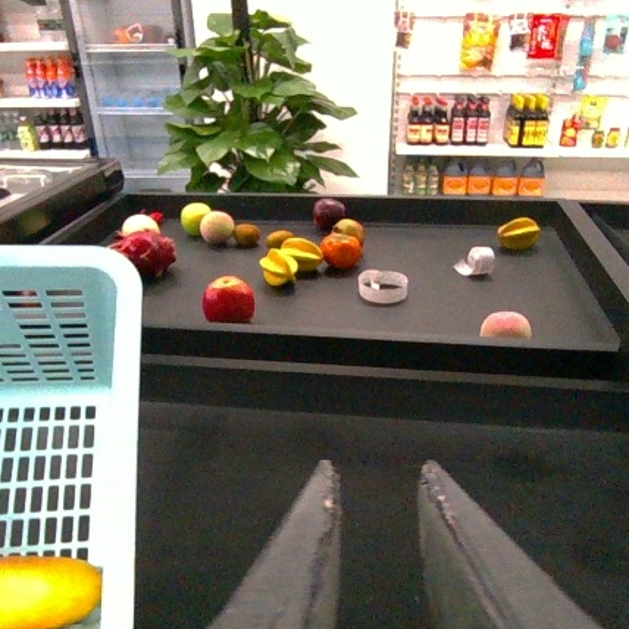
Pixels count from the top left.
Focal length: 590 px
The yellow fruit at (3, 594), relative to the gripper: left side or right side?
That's left.
Tell me the along-axis distance from the gripper's tips to the yellow fruit at (3, 594). Report lengths in centimetres. Roughly is fine.
The yellow fruit at (3, 594) is 18 cm ahead.
In the gripper frame, how far must I translate up or down so I'm aligned with the yellow fruit at (3, 594)? Report lengths in centimetres. Roughly is fine.
Approximately 28 cm down.
